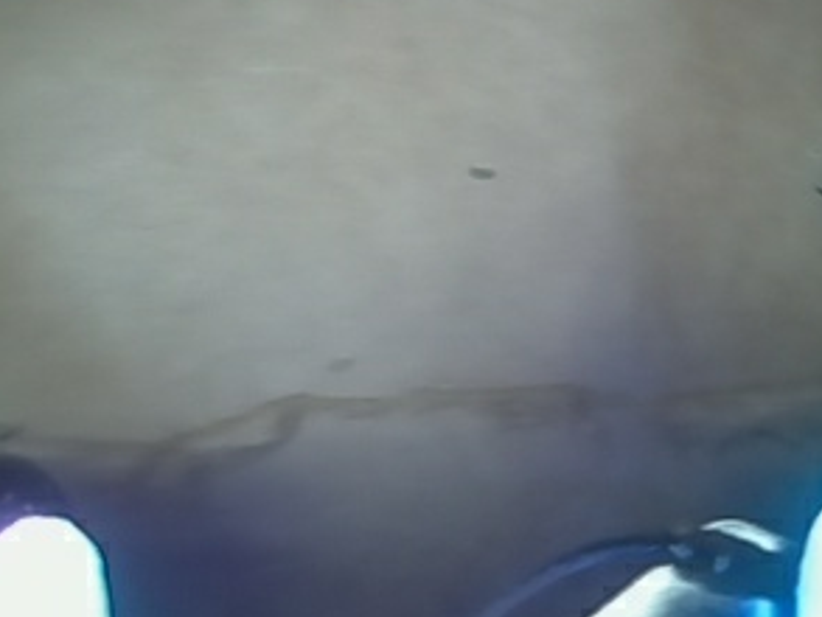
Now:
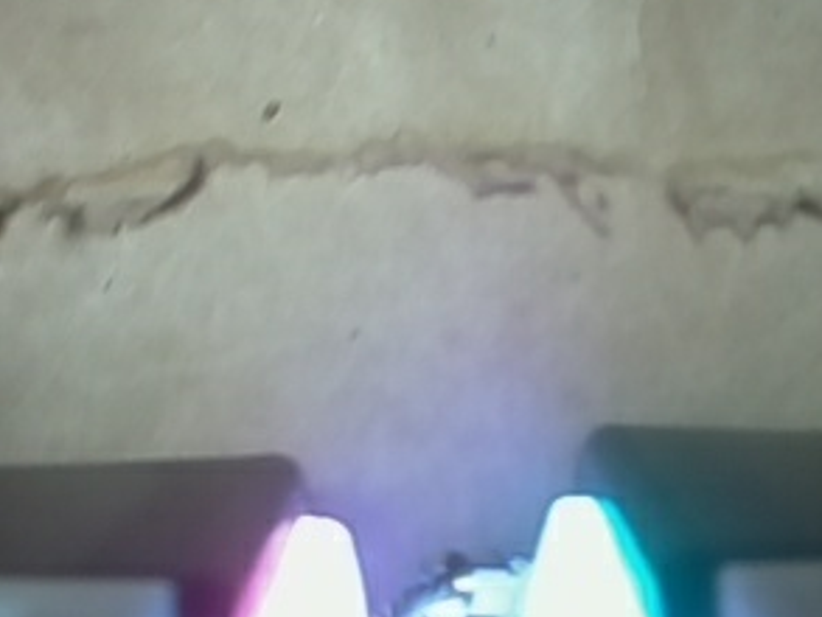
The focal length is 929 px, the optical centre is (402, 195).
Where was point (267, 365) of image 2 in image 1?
[353, 562]
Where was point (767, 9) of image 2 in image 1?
[735, 266]
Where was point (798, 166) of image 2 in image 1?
[757, 399]
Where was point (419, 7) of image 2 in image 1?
[454, 277]
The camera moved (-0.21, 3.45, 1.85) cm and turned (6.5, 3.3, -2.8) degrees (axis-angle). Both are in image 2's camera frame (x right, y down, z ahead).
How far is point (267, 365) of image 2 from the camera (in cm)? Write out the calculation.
Match in image 1: (353, 562)
Lens distortion: small
Without the rotation = (353, 562) rotated by (-6.5, -3.3, 2.8) degrees = (273, 688)
Shift in y = 688 − 365 = 323 px
Pixels from centre = 688 − 195 = 493 px
Depth = (focal length × move down − pixels from centre × move ahead) / shift = (929 × 3.45 − 493 × 1.85) / 323 = (3205.05 − 912.05) / 323 = 2293 / 323 = 7.1 cm
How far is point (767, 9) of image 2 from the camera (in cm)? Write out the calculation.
Match in image 1: (735, 266)
Lens distortion: small
Without the rotation = (735, 266) rotated by (-6.5, -3.3, 2.8) degrees = (674, 386)
Shift in y = 386 − 9 = 377 px
Pixels from centre = 386 − 195 = 191 px
Depth = (focal length × move down − pixels from centre × move ahead) / shift = (929 × 3.45 − 191 × 1.85) / 377 = (3205.05 − 353.35) / 377 = 2851.7 / 377 = 7.6 cm
